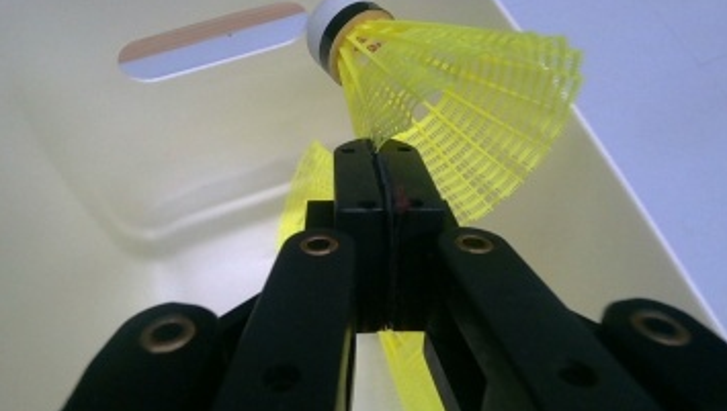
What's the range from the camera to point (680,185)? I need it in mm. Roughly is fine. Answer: approx. 303 mm
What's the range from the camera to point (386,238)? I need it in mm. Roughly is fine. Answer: approx. 88 mm
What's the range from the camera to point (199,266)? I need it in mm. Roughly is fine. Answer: approx. 252 mm
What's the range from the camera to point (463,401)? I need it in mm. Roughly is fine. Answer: approx. 72 mm
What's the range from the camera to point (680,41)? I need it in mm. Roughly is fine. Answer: approx. 351 mm
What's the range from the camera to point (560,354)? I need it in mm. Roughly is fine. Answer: approx. 55 mm
